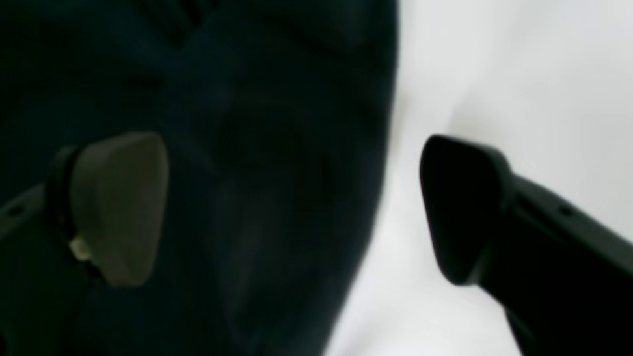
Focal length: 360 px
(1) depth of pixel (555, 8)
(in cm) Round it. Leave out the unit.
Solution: 13
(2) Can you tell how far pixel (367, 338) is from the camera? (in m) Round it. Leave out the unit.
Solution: 0.15
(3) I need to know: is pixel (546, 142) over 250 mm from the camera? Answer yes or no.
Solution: no
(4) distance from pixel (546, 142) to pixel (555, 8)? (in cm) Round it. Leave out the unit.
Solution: 5
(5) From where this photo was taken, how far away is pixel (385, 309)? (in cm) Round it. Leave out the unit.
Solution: 14
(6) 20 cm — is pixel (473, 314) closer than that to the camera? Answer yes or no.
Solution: yes
